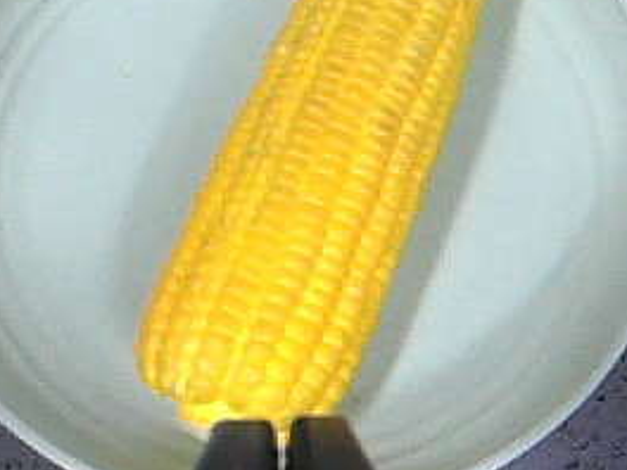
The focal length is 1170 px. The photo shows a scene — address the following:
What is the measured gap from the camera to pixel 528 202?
0.310 m

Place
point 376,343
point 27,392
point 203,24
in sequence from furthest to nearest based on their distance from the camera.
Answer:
point 203,24 > point 376,343 > point 27,392

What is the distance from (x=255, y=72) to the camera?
322mm

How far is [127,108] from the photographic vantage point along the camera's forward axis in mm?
317

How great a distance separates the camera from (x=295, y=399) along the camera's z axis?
0.254 metres

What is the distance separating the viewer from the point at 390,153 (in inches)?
10.59

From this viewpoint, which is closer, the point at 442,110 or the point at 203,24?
the point at 442,110

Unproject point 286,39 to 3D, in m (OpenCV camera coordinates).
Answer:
(-0.007, -0.047, 0.282)

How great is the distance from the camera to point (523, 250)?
0.305m

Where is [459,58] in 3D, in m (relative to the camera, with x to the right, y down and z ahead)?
(0.035, -0.043, 0.286)

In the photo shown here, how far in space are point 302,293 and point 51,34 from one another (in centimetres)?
11.7

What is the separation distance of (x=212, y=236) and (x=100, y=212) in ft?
0.184

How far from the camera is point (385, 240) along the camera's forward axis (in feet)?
0.874

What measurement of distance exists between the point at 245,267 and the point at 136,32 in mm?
100

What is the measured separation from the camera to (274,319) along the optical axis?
25.2cm

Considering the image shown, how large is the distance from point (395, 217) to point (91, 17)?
113mm

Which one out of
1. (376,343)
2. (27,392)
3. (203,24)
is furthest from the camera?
(203,24)

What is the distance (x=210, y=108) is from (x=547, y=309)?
0.104 m

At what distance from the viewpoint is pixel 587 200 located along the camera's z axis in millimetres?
308

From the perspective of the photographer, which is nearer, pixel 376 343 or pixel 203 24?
pixel 376 343

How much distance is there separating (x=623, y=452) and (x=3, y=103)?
0.183m

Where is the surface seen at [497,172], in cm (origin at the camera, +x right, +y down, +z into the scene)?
(4.9, -1.7, 31.3)

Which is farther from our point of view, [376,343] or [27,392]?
[376,343]
